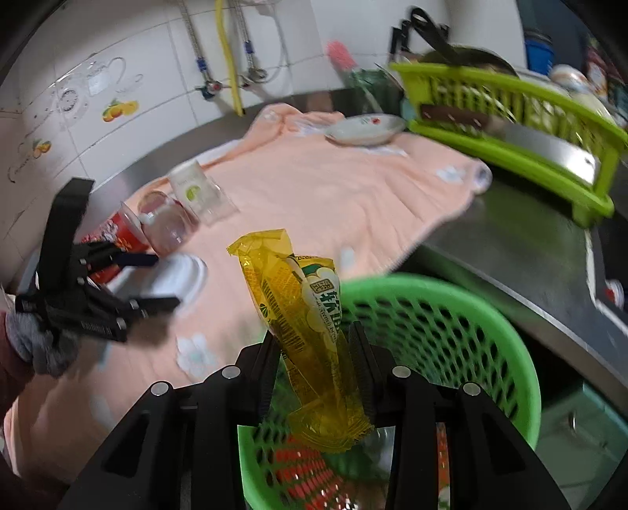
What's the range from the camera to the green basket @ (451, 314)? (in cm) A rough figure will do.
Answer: about 22cm
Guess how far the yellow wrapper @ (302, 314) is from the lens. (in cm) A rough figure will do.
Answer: about 10cm
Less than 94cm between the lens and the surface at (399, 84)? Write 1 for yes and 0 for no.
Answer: 1
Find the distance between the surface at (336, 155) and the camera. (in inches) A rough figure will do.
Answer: about 16in
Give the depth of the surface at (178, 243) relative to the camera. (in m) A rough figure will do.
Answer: about 0.29m
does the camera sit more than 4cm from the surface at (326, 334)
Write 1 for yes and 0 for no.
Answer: 1
